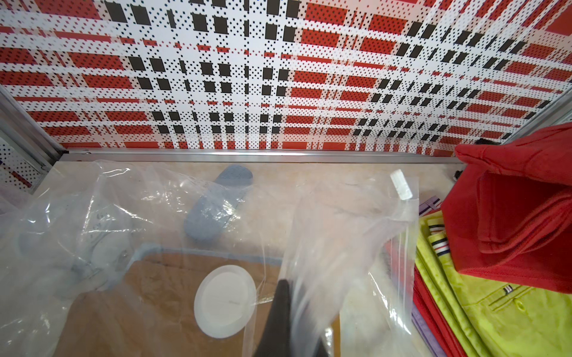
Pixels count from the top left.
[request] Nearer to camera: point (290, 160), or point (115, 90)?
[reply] point (115, 90)
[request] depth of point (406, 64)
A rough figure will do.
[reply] 409 mm
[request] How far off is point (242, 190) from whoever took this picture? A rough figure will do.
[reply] 388 mm
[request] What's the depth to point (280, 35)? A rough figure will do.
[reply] 336 mm
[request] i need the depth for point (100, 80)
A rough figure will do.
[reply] 343 mm
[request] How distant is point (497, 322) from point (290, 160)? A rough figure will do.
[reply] 423 mm
